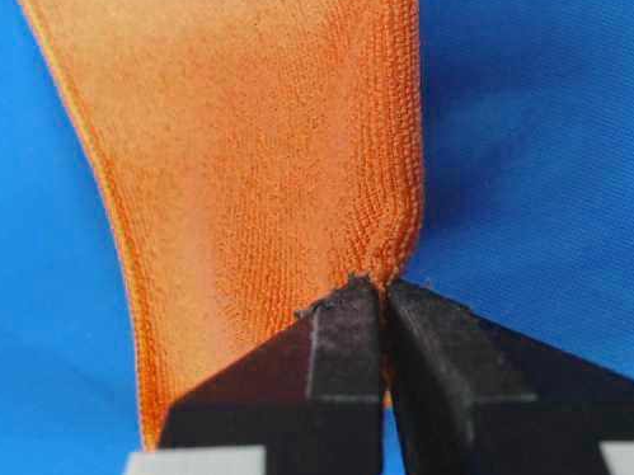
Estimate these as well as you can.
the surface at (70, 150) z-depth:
281 millimetres.
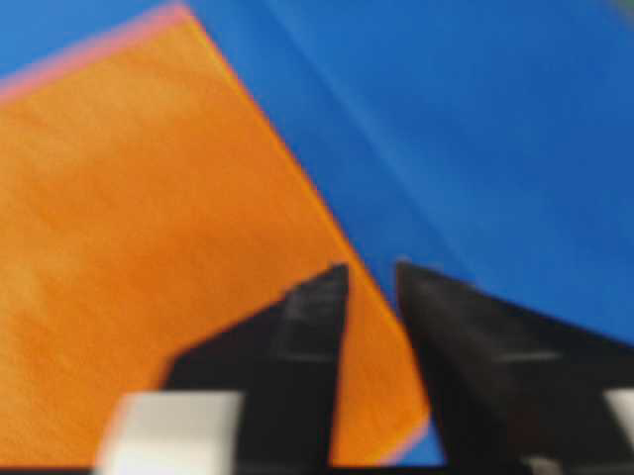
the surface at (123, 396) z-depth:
285 millimetres.
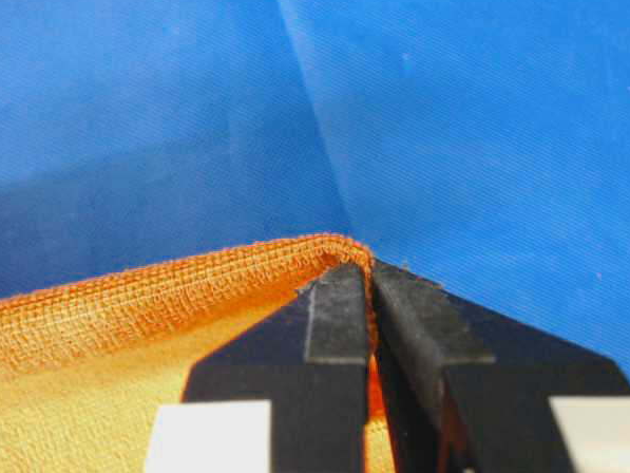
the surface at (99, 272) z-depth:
223 millimetres.
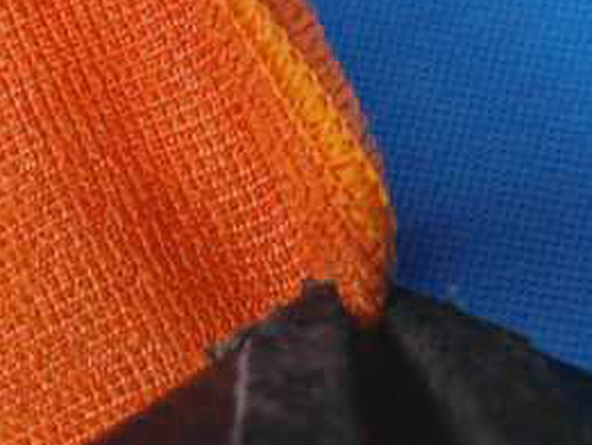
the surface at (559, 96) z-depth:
181 millimetres.
